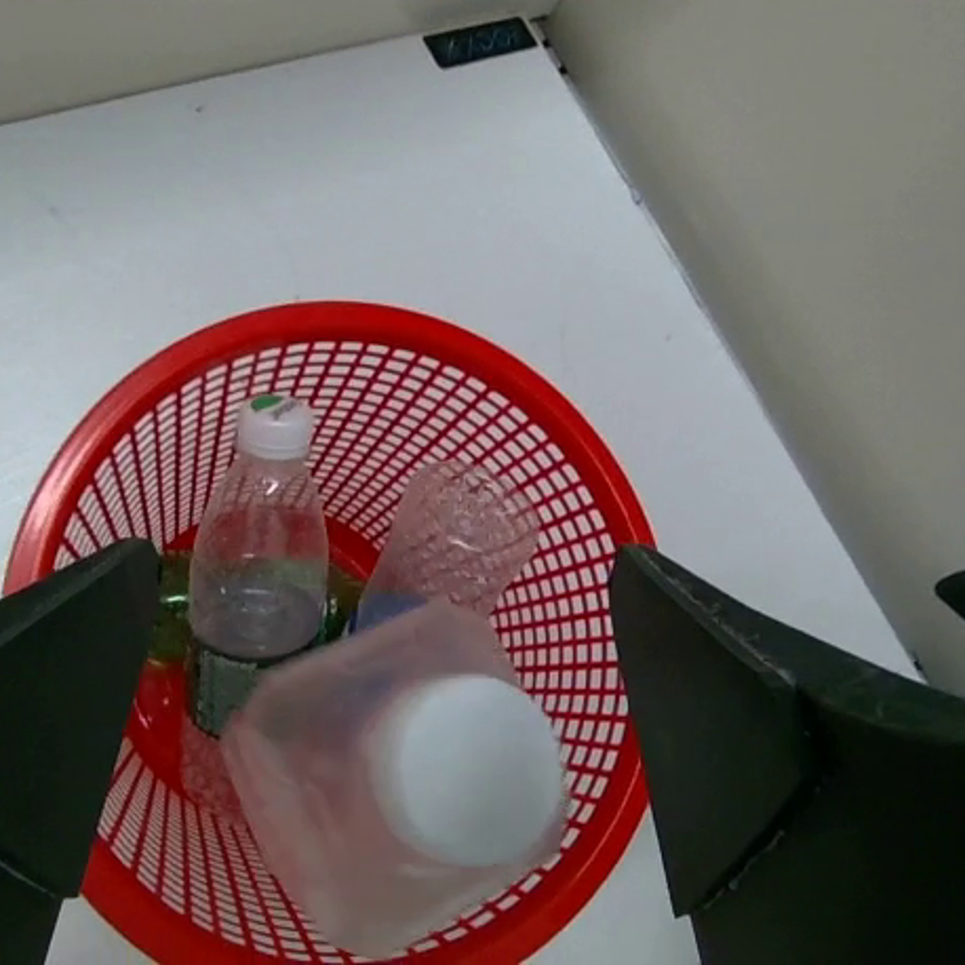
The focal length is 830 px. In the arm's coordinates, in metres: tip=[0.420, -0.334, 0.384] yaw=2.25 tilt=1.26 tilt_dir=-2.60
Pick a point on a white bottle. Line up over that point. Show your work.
White bottle: pixel (260, 559)
Where the gripper would land: (170, 693)
Error right in the picture ≈ 0.023 m
Error up in the picture ≈ 0.052 m
Picture right, in the arm's axes = (cos(yaw), sin(yaw)) = (cos(2.25), sin(2.25)) = (-0.628, 0.778)
Picture up, in the arm's axes = (-sin(yaw), cos(yaw)) = (-0.778, -0.628)
Move = error right × picture right + error up × picture up = 0.023 × (-0.628, 0.778) + 0.052 × (-0.778, -0.628) = (-0.055, -0.015) m
Goal = tip + move = (0.420, -0.334) + (-0.055, -0.015) = (0.365, -0.349) m
Distance to move = √((-0.055)² + (-0.015)²) = 0.057 m
Lined up before moving (within 0.02 m)? 0.057 ≥ 0.02, so no
